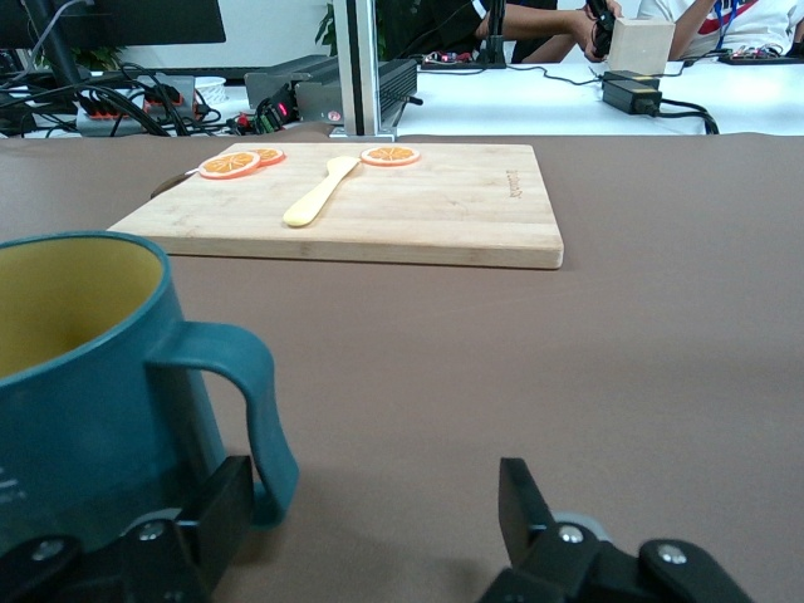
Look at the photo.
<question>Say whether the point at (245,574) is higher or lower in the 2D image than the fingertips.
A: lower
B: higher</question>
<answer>A</answer>
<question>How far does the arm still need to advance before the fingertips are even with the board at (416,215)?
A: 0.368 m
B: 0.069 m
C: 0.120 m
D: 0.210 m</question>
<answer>D</answer>
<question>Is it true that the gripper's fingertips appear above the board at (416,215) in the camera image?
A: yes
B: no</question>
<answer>B</answer>
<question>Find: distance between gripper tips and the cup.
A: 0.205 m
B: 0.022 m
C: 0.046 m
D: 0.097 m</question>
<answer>D</answer>
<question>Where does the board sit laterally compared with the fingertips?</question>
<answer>0.018 m right.</answer>
